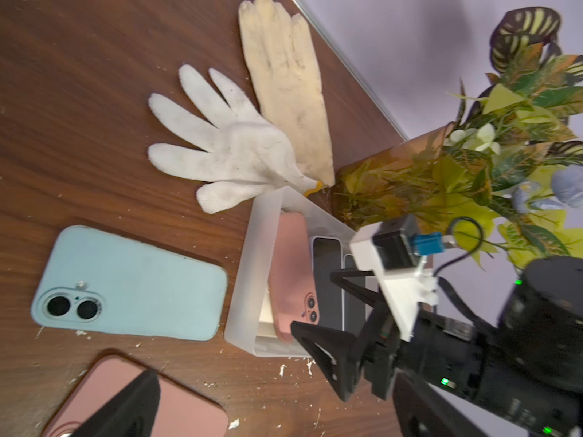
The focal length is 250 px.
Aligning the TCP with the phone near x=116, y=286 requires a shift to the left.
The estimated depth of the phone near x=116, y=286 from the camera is eight inches.
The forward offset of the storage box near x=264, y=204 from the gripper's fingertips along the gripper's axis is nine inches.
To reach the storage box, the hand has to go left.
